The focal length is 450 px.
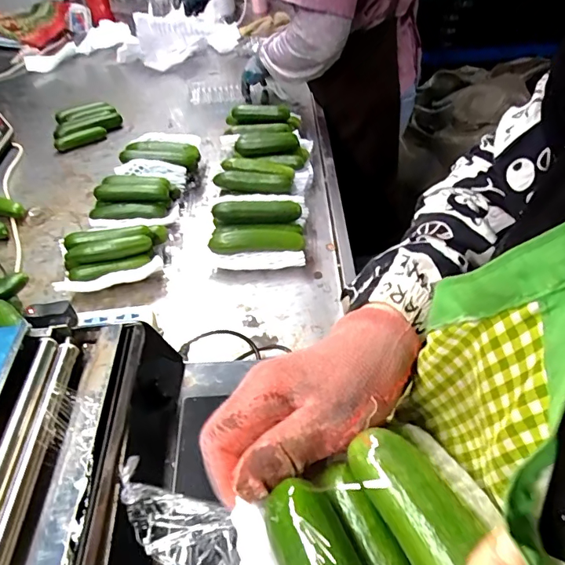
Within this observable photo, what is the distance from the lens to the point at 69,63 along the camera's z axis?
1.273m

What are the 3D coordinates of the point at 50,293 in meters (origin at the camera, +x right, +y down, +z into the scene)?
(-0.341, 0.016, 0.667)

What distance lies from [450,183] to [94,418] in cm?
31.8

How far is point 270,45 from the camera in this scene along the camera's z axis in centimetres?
88.7

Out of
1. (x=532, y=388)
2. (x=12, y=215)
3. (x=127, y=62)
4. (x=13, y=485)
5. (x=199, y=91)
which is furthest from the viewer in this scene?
(x=127, y=62)

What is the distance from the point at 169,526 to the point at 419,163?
1.359 m

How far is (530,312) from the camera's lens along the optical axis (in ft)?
0.612

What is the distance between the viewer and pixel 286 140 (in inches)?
33.73

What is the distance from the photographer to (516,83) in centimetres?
122.2

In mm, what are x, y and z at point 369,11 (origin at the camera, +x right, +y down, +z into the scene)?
(159, -494, 827)

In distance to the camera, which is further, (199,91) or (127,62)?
(127,62)

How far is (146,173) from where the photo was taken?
796 mm

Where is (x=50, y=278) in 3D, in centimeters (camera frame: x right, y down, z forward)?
(-35.1, -0.5, 68.8)

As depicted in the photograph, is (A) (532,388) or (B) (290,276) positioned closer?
(A) (532,388)

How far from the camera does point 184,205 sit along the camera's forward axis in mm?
791

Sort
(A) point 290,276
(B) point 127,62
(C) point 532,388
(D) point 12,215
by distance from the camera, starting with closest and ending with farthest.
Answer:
(C) point 532,388 → (A) point 290,276 → (D) point 12,215 → (B) point 127,62

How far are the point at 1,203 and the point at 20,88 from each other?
55.2 centimetres

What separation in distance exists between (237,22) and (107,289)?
107.2cm

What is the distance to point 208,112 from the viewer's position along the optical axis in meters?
1.118

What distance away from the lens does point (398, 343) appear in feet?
0.832

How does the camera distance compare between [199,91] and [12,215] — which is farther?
[199,91]

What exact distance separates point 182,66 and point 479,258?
1154 millimetres

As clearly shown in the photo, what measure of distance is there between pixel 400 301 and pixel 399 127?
34.32 inches
